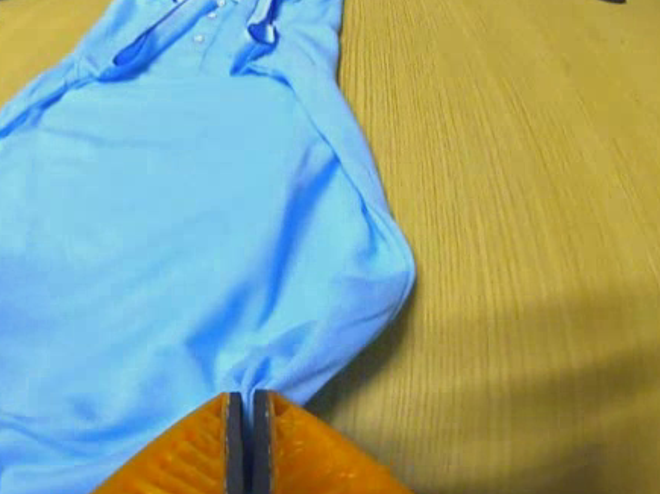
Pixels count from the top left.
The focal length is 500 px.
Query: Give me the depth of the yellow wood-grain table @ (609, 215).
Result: 24.8 cm.
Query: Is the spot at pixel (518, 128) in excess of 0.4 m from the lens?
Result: No.
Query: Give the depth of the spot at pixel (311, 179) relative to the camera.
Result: 26.9 cm.
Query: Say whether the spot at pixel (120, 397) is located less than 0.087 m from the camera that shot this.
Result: No.
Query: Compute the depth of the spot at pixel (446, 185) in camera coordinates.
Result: 26.6 cm.
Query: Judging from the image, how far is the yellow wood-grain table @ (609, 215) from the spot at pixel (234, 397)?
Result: 23.0 cm.
